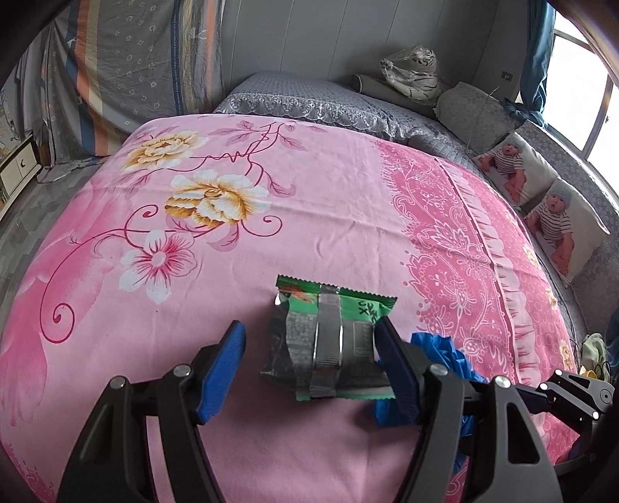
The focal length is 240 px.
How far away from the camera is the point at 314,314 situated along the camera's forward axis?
0.119 meters

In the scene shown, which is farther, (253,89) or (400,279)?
(253,89)

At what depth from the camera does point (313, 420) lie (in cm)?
11.1

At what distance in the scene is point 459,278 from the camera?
0.649 ft

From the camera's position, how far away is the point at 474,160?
0.969m

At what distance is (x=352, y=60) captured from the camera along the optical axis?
1.398 metres

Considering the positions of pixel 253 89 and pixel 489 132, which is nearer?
pixel 253 89

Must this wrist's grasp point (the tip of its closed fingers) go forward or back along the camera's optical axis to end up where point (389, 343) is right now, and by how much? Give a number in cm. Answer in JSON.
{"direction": "back", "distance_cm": 3.3}

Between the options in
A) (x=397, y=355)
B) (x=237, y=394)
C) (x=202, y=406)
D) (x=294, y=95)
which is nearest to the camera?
(x=202, y=406)

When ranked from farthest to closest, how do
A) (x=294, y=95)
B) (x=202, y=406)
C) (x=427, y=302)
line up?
(x=294, y=95) → (x=427, y=302) → (x=202, y=406)

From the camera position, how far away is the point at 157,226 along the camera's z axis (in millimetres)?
167

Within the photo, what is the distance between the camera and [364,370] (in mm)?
106

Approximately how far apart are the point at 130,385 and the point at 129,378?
5.9 centimetres

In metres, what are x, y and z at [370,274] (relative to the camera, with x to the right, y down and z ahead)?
(0.047, 0.008, 0.180)

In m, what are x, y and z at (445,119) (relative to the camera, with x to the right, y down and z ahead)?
(1.077, -1.137, 1.404)

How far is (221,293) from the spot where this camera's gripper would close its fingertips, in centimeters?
6.1

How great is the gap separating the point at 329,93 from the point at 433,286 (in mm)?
1439

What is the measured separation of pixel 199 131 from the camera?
0.278m

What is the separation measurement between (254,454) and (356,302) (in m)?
0.104

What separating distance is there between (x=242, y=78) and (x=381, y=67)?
43.76 inches

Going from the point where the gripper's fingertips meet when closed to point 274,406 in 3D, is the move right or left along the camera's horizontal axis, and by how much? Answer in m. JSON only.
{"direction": "left", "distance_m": 0.019}

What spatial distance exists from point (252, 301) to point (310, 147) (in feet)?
0.729

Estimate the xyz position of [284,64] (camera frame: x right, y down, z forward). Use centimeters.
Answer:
(-20.8, -159.6, 141.2)

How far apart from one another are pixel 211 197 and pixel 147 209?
0.064 metres

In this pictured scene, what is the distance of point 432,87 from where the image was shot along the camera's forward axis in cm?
134.5

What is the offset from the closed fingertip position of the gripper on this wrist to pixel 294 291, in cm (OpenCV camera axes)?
(-0.8, -1.9, 0.6)

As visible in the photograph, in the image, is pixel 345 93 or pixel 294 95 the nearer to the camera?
pixel 294 95
